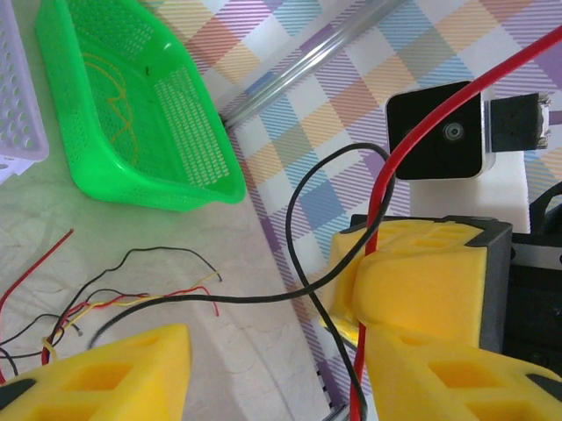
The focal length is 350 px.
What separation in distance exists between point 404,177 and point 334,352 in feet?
2.082

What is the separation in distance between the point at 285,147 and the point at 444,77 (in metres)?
0.379

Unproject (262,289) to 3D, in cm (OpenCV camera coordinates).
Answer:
(-2.5, 14.2, 62.9)

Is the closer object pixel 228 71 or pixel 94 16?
pixel 94 16

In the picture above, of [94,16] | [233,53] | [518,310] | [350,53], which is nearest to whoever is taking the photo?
[518,310]

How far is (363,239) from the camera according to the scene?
96 mm

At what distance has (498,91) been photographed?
25.51 inches

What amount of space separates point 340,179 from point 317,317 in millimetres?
308

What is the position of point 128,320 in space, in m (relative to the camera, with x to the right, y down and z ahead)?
(-0.159, 0.117, 0.369)

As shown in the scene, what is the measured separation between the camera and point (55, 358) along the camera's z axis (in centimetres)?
28.2

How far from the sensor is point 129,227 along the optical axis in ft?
1.433

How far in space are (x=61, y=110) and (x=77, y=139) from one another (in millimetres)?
66

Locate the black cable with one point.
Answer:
(289,221)

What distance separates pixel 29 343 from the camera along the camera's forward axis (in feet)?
0.924

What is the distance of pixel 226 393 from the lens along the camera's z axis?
0.432 meters

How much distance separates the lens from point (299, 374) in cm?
59.0

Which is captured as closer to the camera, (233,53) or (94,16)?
(94,16)

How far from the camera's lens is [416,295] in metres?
0.088
